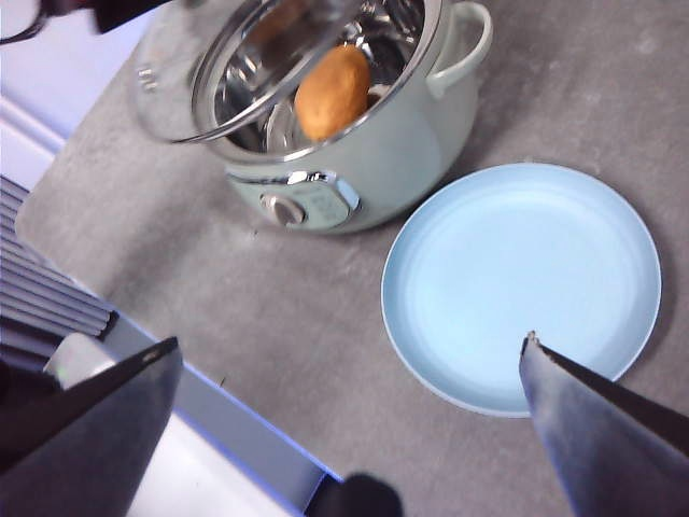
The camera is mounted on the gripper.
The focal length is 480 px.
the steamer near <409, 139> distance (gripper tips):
0.27 metres.
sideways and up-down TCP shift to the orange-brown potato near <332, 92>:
0.02 metres to the left; 0.05 metres up.
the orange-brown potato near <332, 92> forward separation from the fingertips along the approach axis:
0.34 metres.
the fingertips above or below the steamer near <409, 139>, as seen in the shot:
Below.
